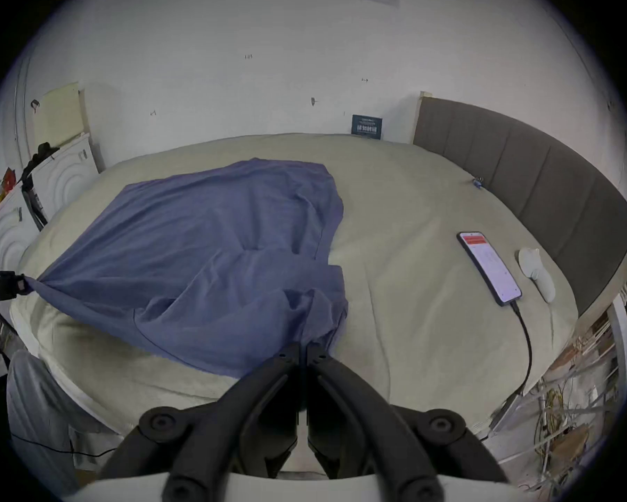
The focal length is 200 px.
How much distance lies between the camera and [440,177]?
0.49 m

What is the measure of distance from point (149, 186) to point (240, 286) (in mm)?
414

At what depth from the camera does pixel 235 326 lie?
14.8cm

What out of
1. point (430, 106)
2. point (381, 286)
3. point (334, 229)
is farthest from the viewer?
point (430, 106)

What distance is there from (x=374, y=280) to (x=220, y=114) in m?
1.17

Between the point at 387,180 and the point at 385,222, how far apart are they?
18.4 centimetres

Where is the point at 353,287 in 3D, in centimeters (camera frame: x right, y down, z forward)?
(4.8, 4.3, 23.0)

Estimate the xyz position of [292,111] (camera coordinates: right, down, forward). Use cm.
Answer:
(-10.8, -75.5, 89.3)

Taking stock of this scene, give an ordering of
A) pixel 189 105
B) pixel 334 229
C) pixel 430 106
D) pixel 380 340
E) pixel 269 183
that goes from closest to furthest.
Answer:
pixel 380 340
pixel 334 229
pixel 269 183
pixel 430 106
pixel 189 105

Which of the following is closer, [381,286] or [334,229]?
[381,286]

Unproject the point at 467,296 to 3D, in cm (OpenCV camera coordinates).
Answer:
(22.1, 6.3, 22.2)

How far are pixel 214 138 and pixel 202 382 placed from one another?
1215 millimetres

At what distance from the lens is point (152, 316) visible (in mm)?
149

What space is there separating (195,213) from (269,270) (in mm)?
182

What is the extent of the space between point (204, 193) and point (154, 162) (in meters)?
0.74

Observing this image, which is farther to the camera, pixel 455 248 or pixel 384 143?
pixel 384 143

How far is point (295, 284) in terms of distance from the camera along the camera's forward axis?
0.614ft

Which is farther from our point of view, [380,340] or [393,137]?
[393,137]

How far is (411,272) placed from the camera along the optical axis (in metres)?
0.25

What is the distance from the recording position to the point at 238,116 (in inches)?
34.51

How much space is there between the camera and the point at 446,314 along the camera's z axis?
0.671ft

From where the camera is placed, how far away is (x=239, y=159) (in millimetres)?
553

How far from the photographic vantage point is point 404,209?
0.36 metres
